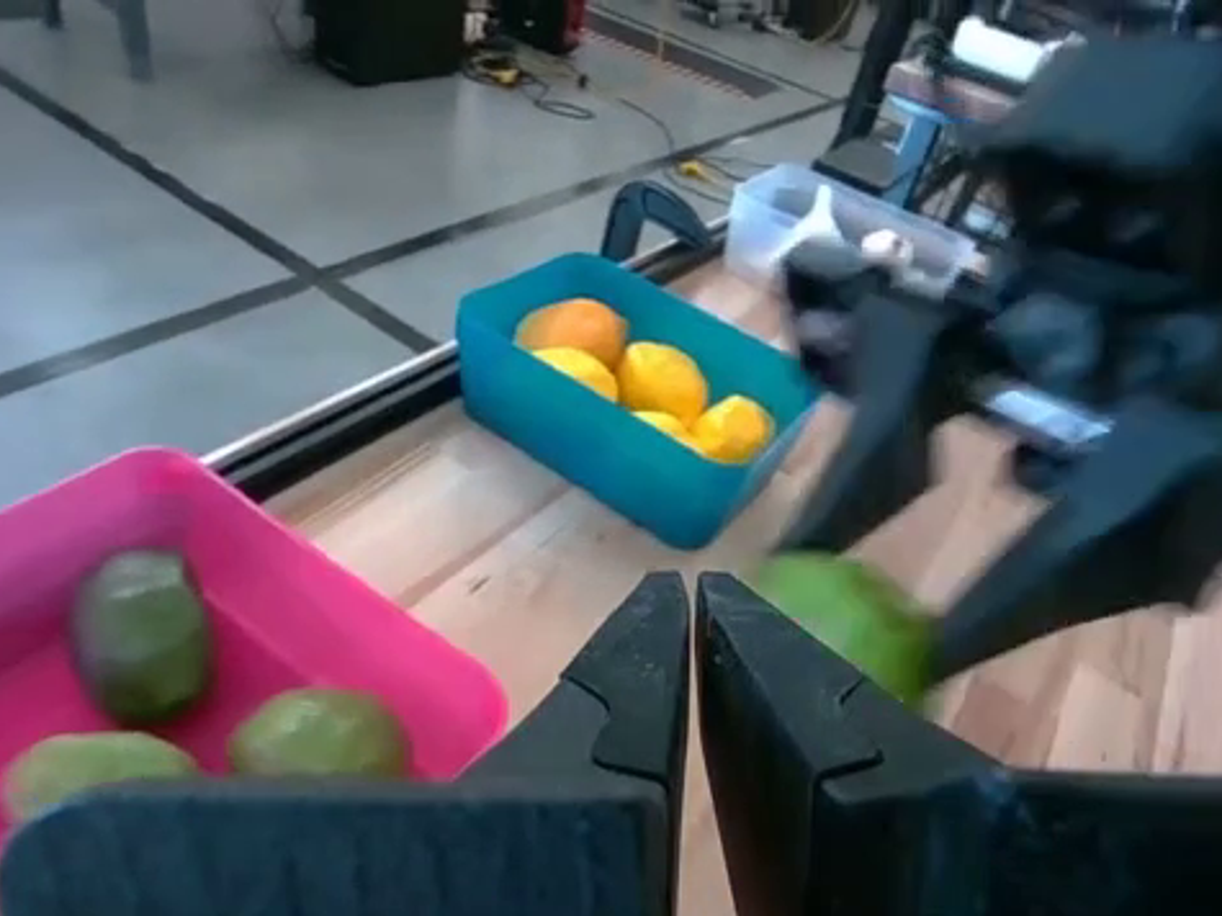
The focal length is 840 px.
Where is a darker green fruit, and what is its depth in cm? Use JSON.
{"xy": [142, 647], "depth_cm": 28.3}
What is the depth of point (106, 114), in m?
2.706
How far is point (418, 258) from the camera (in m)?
2.398
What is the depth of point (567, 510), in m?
0.442
